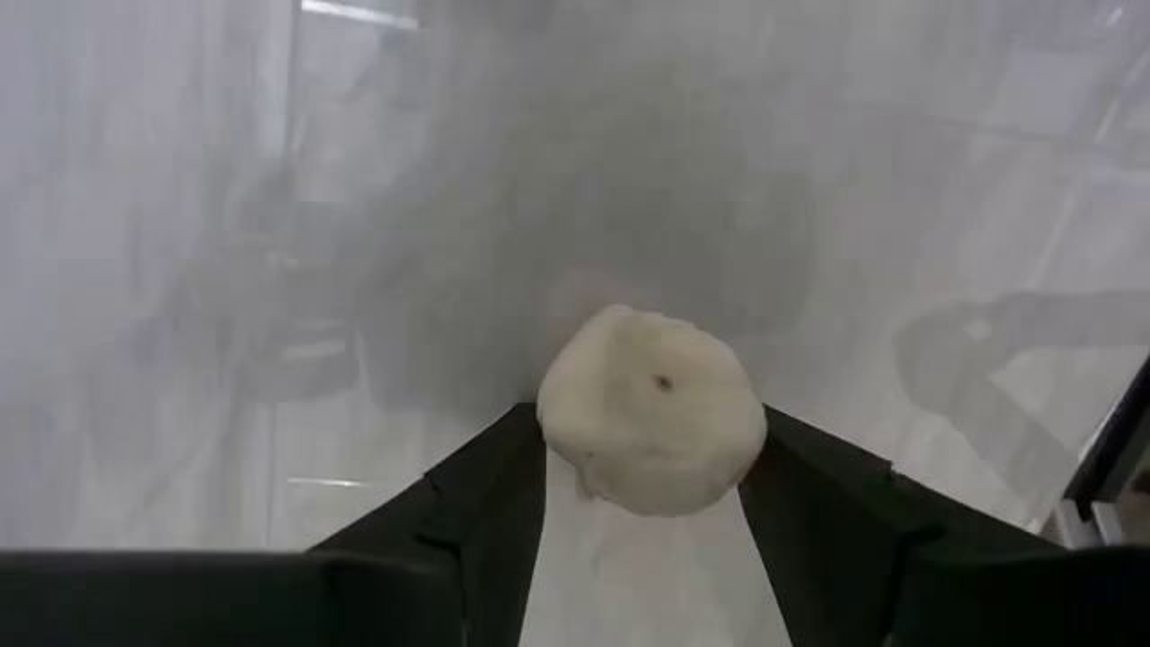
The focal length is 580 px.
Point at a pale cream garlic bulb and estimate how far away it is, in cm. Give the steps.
Position in the image: (647, 405)
Endpoints: (574, 336), (728, 490)
Size in pixels = √((728 - 574)² + (490 - 336)²) = 218 px
Real size ≈ 3.3 cm
Depth = focal length × real size / size in pixels = 580 × 3.3 / 218 = 8.8 cm
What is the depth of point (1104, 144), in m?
0.098
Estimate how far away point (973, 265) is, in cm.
10.4
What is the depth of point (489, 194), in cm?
8.9
